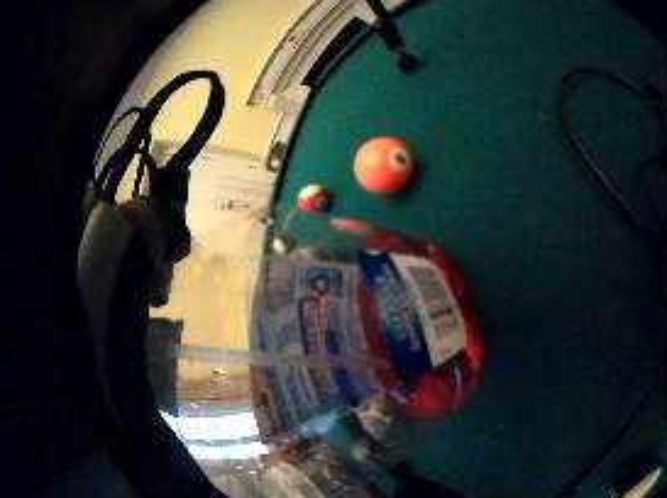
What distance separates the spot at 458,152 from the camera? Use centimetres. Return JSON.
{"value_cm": 14.3}
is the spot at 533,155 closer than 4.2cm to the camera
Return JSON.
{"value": false}
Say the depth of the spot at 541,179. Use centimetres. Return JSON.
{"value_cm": 7.5}
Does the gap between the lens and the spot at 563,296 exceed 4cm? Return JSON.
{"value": true}
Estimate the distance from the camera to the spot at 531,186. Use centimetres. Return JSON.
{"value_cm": 8.3}
